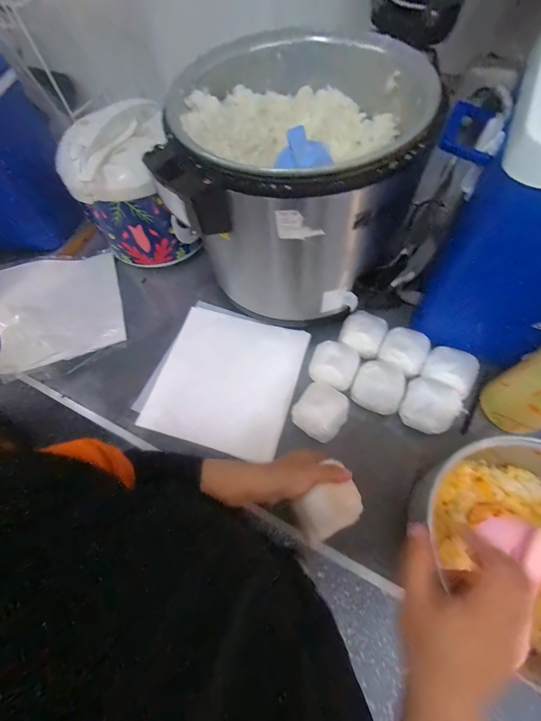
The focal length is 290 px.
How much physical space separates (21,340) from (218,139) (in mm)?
561

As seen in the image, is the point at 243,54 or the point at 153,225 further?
the point at 153,225

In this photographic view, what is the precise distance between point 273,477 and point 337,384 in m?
0.212

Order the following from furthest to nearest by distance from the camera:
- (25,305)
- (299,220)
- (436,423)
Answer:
1. (25,305)
2. (436,423)
3. (299,220)

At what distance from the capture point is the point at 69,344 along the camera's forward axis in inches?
23.20

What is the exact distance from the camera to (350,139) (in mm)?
492

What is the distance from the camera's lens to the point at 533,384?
39.8cm

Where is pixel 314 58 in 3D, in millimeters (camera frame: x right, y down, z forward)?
(77, -531, 510)

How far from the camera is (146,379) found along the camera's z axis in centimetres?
57.4

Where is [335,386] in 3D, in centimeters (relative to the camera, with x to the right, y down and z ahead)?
(11.4, 4.5, 50.9)

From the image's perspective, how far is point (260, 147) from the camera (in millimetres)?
497

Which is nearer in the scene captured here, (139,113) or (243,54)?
(243,54)

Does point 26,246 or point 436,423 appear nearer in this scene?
point 436,423

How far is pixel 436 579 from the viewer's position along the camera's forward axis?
0.219 metres

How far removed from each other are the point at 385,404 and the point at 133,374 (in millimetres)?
481

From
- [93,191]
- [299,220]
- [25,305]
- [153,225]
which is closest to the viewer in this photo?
[299,220]

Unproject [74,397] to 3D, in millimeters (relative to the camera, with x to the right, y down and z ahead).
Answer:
(-379, 72, 563)

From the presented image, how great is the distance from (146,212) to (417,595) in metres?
0.669

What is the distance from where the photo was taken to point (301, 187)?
32.5 cm

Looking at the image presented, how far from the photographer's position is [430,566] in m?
0.224

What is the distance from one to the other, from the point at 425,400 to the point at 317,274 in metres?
0.291

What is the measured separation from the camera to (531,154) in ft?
0.883

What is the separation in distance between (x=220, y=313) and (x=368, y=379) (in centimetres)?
34.0
